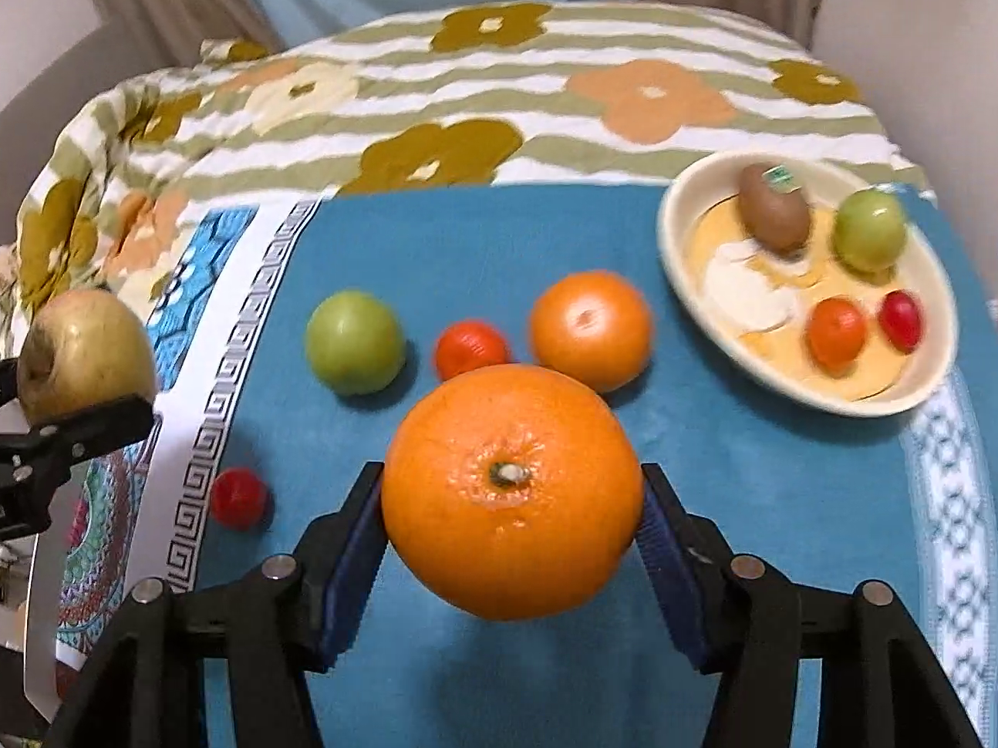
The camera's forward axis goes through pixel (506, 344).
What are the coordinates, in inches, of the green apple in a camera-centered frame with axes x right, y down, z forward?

[-2.9, -0.2, 8.3]

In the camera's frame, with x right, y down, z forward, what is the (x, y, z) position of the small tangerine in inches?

[-0.7, -0.1, 8.5]

